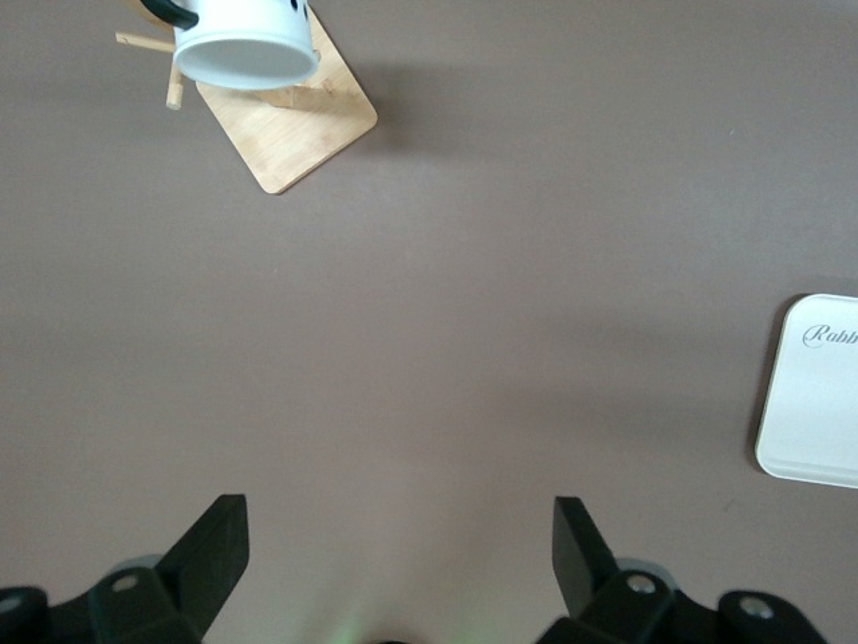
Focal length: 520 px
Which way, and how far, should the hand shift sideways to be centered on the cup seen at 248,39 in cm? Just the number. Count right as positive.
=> -10.4
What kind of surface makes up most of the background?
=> A plain, smooth greyish-brown surface
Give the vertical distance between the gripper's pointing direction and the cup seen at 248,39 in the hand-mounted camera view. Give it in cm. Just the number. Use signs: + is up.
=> 22.6
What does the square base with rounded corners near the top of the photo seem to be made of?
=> Light-coloured wood
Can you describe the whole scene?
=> A robot gripper's two black fingers reach in from the bottom of a view over a mostly empty, greyish-brown surface. At the upper left, a white mug with a dark handle hangs on a wooden stand with pegs. At the right edge, a white item with rounded corners and cursive lettering is partly cut off.
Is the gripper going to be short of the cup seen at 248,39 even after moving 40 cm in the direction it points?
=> no
